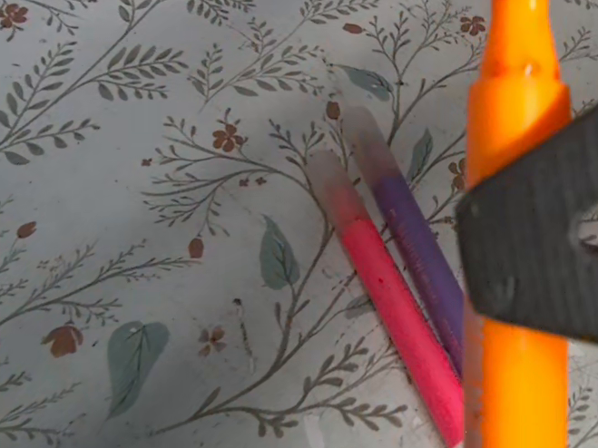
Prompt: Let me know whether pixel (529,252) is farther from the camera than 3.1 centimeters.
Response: Yes.

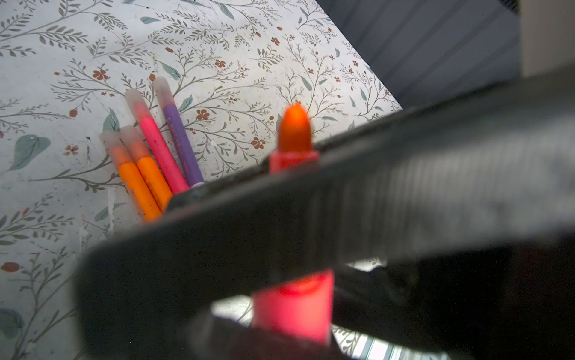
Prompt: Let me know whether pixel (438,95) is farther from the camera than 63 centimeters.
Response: No.

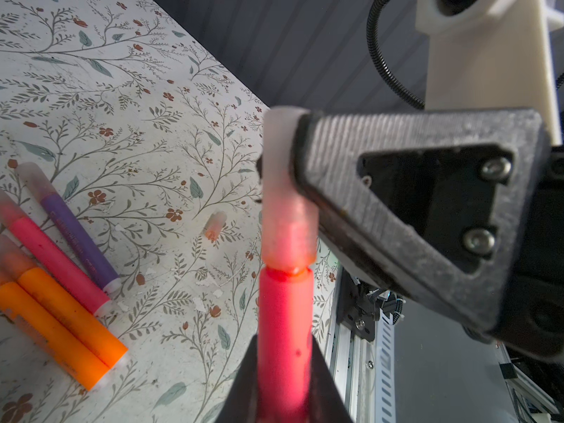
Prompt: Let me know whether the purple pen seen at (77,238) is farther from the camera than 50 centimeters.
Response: No.

